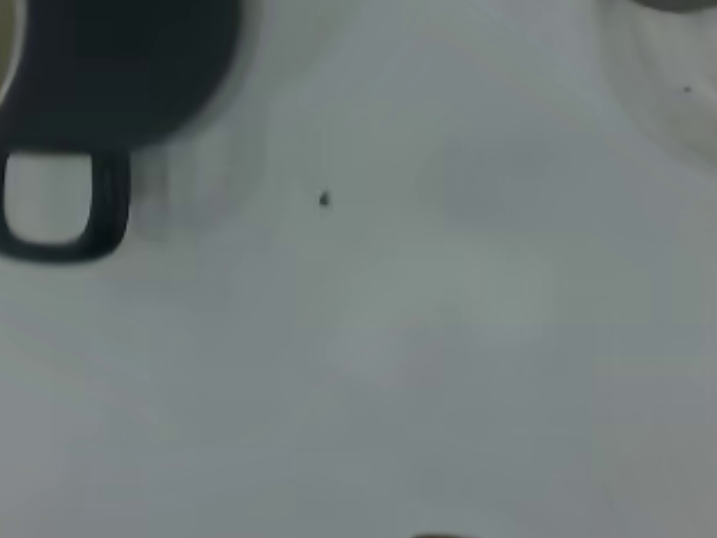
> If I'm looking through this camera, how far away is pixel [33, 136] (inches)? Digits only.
14.8
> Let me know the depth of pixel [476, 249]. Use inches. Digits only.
15.2
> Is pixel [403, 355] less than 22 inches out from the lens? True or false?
True
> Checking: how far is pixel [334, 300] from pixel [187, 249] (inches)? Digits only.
2.4
